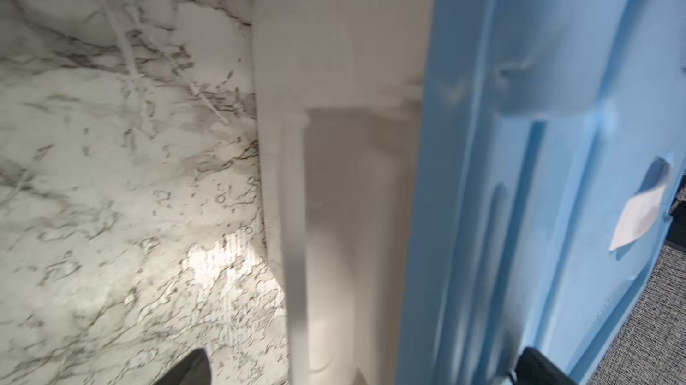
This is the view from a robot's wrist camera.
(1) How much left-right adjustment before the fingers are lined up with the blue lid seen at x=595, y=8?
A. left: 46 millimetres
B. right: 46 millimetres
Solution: B
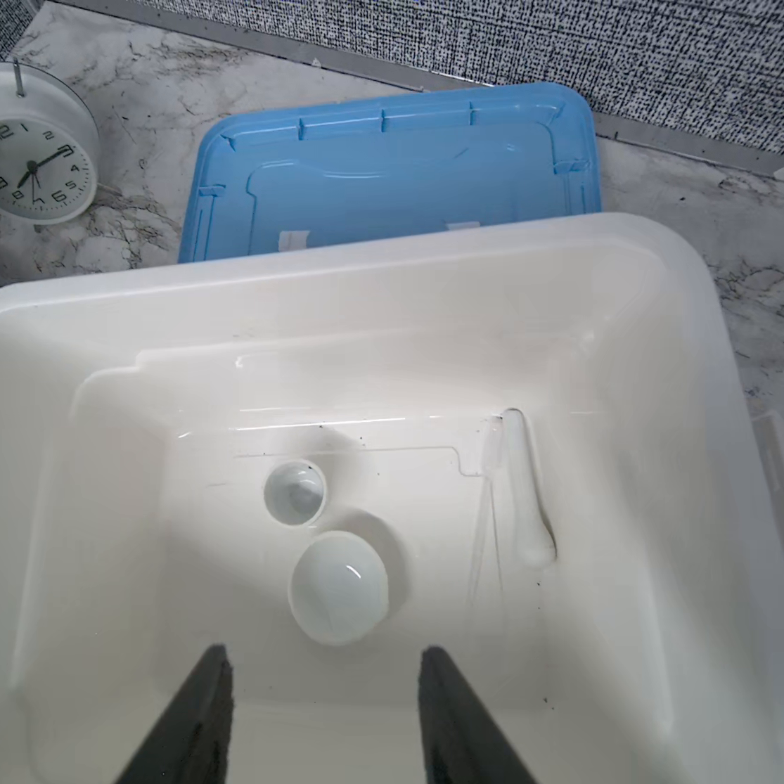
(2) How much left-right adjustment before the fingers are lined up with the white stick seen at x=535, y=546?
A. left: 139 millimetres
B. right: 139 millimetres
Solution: B
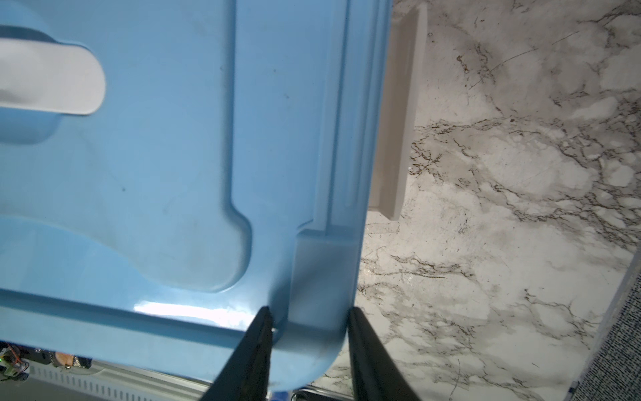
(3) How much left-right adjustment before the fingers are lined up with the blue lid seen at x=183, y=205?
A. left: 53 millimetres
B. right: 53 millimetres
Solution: A
